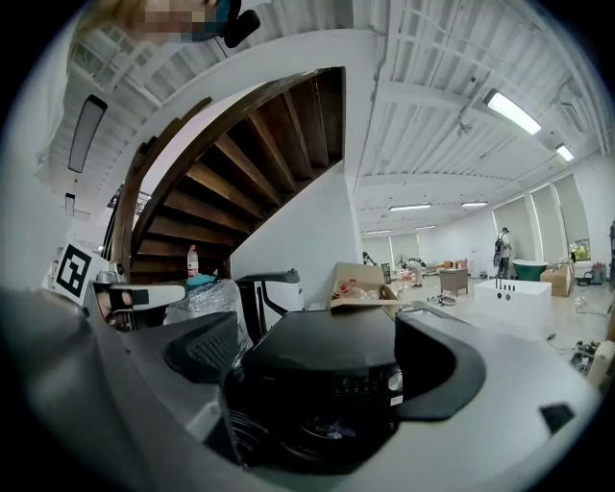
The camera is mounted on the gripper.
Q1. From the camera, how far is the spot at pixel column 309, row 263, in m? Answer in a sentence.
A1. From the look of it, the spot at pixel column 309, row 263 is 1.80 m from the camera.

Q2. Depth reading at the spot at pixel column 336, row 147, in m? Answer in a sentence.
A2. The camera is separated from the spot at pixel column 336, row 147 by 1.62 m.

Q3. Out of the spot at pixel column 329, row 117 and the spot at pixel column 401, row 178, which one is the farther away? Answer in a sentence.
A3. Seen from the camera, of the spot at pixel column 329, row 117 and the spot at pixel column 401, row 178 the further one is the spot at pixel column 401, row 178.

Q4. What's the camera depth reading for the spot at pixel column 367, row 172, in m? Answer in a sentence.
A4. From the viewpoint of this photo, the spot at pixel column 367, row 172 is 2.28 m away.

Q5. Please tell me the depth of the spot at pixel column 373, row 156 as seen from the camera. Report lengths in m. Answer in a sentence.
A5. The spot at pixel column 373, row 156 is at a depth of 1.86 m.

